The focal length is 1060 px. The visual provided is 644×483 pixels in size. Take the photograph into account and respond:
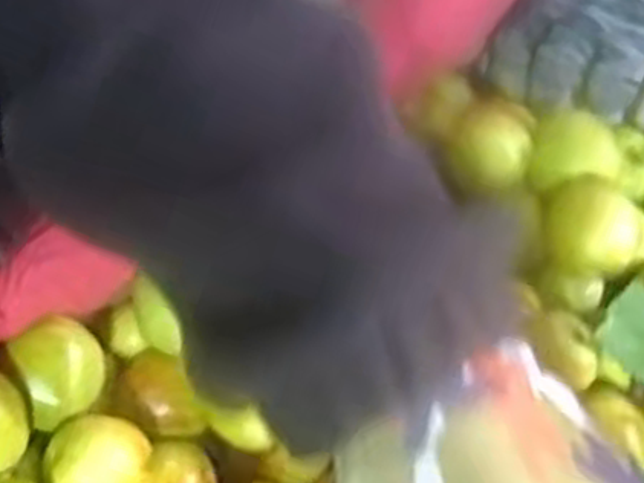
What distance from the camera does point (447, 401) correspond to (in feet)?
0.802

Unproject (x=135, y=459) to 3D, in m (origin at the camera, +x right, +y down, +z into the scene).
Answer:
(-0.069, 0.081, 0.390)

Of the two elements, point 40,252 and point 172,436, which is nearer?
point 40,252

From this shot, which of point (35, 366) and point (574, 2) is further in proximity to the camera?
point (574, 2)

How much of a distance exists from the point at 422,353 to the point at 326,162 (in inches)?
1.89

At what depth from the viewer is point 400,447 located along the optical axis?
0.240 m

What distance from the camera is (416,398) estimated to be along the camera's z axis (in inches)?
9.43

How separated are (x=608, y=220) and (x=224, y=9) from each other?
0.794 feet

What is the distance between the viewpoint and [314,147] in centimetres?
24.1

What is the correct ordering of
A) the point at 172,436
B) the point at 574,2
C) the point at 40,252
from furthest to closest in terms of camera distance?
the point at 574,2 → the point at 172,436 → the point at 40,252

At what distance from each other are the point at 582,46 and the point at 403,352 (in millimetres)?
295

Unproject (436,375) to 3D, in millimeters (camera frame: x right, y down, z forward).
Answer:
(26, 30, 242)

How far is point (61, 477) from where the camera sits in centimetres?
38.0

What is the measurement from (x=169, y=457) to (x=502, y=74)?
243 millimetres

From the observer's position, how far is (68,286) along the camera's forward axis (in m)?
0.393

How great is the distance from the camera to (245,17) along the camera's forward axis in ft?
0.831

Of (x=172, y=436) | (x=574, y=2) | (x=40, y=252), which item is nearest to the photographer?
(x=40, y=252)

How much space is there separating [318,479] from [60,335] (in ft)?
0.389

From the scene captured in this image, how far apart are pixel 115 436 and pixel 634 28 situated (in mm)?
301

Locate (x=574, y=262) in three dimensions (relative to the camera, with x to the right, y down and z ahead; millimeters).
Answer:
(106, 9, 449)

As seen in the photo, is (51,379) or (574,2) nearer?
(51,379)

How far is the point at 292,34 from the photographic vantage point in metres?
0.253

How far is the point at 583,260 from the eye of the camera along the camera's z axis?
1.465 feet
